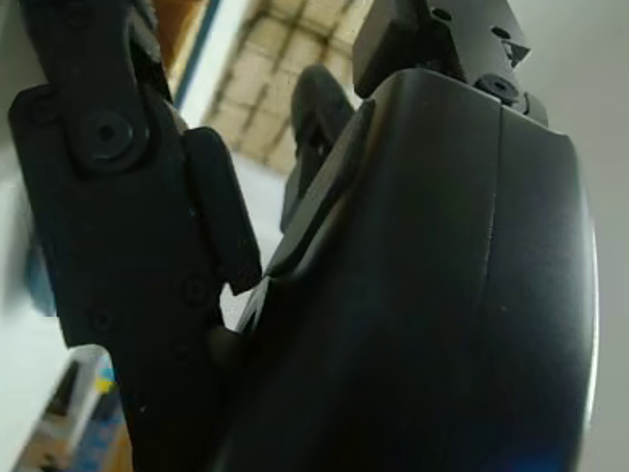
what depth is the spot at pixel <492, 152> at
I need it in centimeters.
The depth is 7.4 cm.
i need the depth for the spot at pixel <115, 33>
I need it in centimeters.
7.1 cm.
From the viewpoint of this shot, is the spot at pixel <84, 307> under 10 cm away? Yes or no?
Yes
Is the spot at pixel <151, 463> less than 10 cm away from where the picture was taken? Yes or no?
Yes
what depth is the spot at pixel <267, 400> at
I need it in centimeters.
I'd say 6.2 cm.
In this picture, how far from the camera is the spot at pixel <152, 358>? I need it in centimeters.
Approximately 7.4 cm.
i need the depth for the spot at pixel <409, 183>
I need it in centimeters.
It's roughly 6.7 cm from the lens.
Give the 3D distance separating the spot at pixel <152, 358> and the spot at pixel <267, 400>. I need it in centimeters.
About 2.2 cm.
